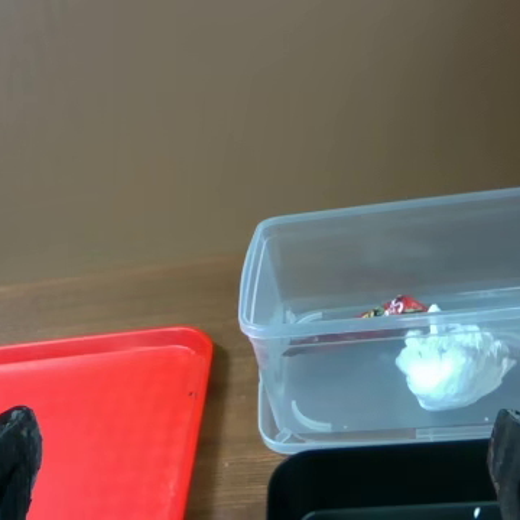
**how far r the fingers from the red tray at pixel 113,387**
356 mm.

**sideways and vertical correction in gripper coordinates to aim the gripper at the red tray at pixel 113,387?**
136 mm left, 205 mm down.

